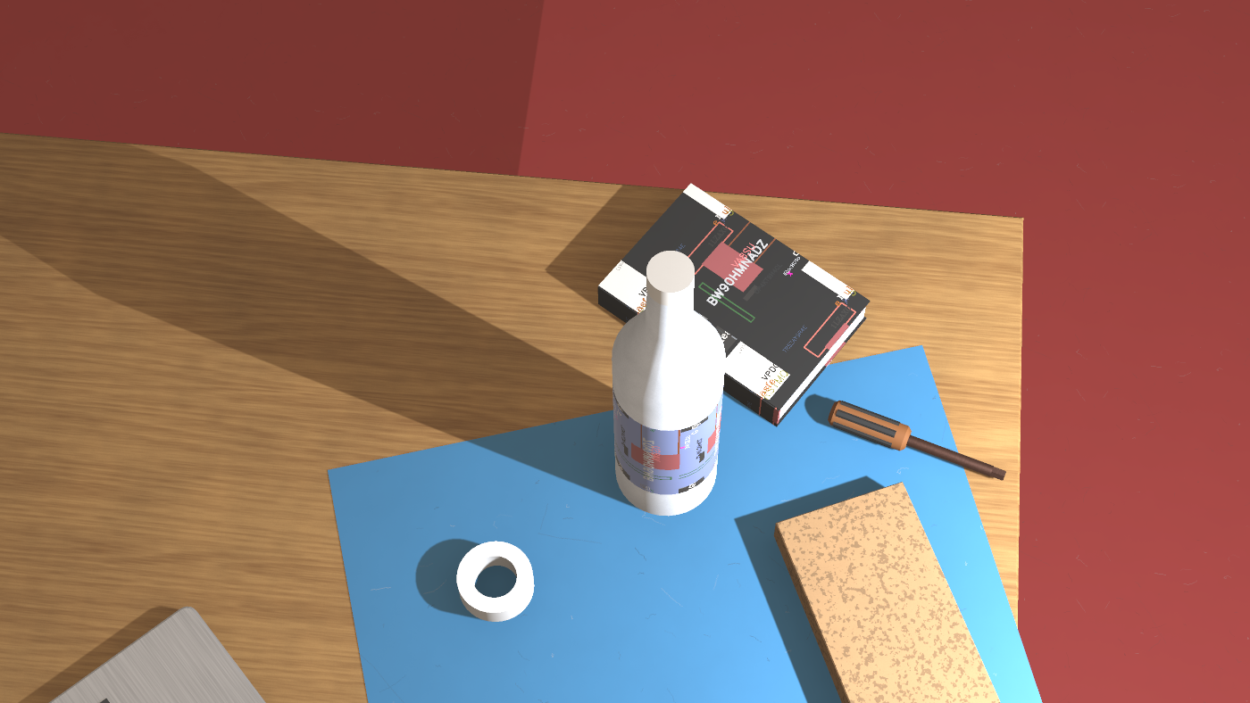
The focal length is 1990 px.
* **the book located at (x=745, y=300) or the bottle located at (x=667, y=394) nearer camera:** bottle
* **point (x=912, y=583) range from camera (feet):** 5
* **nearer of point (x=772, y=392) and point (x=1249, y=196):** point (x=772, y=392)
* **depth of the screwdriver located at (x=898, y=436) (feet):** 5
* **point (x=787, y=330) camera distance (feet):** 5
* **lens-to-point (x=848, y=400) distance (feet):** 5
